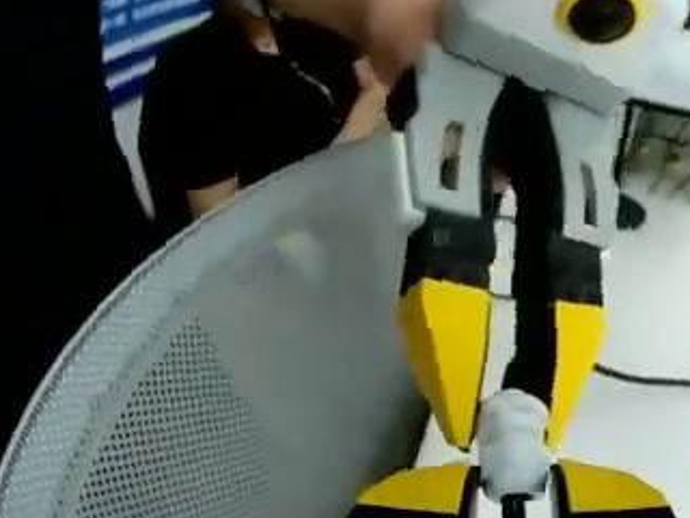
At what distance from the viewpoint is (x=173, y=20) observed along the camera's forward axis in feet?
4.41

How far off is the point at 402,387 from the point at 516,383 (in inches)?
7.66

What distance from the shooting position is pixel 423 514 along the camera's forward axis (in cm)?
7.9

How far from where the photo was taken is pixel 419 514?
80 mm

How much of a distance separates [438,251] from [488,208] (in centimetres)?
2.4

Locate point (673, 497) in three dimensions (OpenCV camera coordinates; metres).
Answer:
(0.200, 0.165, 0.212)

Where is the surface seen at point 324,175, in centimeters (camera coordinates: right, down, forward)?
(-1.5, -5.4, 29.8)

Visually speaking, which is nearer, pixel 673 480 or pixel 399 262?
pixel 673 480

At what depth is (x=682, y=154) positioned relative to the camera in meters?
1.89

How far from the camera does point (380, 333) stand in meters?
0.32

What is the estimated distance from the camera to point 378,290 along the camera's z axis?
12.84 inches

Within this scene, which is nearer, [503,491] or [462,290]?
[503,491]

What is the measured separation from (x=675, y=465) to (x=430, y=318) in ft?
0.84

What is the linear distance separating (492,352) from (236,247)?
217 millimetres

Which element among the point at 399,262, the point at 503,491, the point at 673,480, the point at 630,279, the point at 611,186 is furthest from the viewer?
the point at 630,279

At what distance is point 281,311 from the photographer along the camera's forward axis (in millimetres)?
271

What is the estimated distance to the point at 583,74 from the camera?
0.438 ft

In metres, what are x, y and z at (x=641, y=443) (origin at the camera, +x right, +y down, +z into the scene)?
(0.197, 0.136, 0.252)

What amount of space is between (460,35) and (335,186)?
6.88 inches

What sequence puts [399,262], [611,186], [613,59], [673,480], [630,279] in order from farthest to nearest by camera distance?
[630,279] > [399,262] > [673,480] > [611,186] > [613,59]

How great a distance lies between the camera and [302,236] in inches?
11.22

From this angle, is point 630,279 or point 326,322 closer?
point 326,322

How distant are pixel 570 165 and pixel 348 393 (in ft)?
0.68
